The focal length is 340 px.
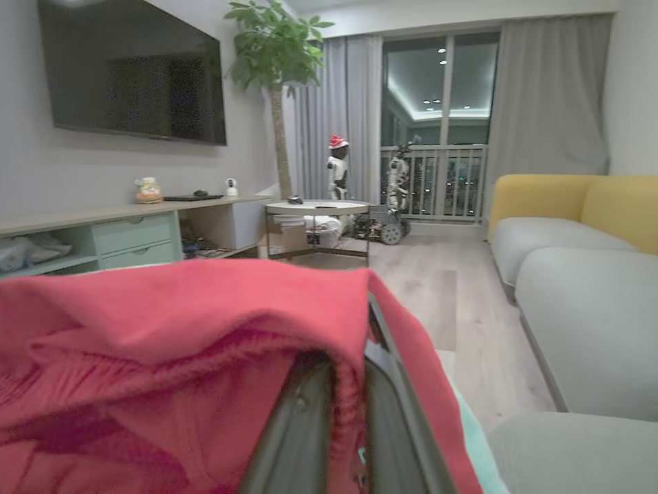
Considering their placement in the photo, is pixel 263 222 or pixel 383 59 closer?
pixel 263 222

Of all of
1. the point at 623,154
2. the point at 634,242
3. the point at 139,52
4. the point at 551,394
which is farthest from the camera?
the point at 623,154

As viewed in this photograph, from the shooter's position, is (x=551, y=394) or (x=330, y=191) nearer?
(x=551, y=394)

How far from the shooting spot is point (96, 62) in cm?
165.8

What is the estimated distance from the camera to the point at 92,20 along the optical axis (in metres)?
1.630

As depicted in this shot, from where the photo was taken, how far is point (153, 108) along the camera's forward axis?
76.91 inches

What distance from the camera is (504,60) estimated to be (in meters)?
3.097

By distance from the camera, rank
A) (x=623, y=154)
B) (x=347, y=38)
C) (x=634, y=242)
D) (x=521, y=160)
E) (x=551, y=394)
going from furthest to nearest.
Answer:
1. (x=347, y=38)
2. (x=521, y=160)
3. (x=623, y=154)
4. (x=634, y=242)
5. (x=551, y=394)

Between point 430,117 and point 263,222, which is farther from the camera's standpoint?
point 430,117

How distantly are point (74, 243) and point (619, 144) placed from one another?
356.7cm

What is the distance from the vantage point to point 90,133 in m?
1.712

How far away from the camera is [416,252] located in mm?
2891

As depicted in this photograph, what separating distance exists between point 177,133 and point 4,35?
85.9 cm

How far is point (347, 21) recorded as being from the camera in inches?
140.59

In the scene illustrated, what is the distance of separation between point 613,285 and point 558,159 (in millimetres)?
2450

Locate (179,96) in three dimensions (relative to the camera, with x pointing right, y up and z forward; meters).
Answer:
(-0.908, 0.919, 2.126)

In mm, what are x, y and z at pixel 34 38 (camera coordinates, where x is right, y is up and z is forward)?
(-1266, 896, 1477)

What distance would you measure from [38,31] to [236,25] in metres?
1.553

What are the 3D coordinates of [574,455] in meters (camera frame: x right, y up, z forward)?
(0.287, -0.243, 0.378)

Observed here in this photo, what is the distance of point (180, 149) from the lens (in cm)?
223.8

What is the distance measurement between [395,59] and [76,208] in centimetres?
340.2

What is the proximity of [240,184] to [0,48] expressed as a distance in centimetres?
158.6

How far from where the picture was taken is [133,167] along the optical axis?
1.940m
